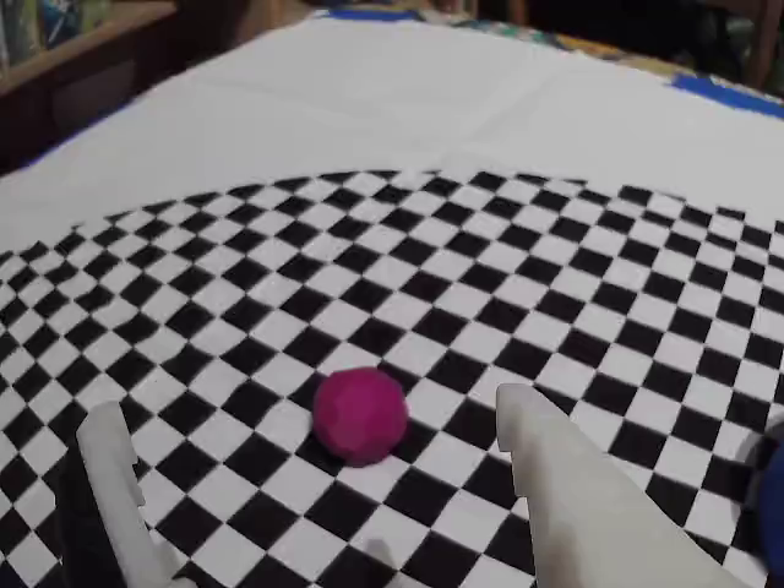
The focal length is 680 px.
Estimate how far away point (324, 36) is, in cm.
62.3
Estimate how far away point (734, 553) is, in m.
0.201
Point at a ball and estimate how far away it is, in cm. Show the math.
Pixel: (360, 415)
Edges: (321, 381), (396, 444)
Span in pixels = sqrt((396 - 321)^2 + (444 - 381)^2) = 98 px
Real span: about 3.4 cm
Depth = focal length * real span / span in pixels = 680 * 3.4 / 98 = 23.6 cm
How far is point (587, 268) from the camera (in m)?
0.330
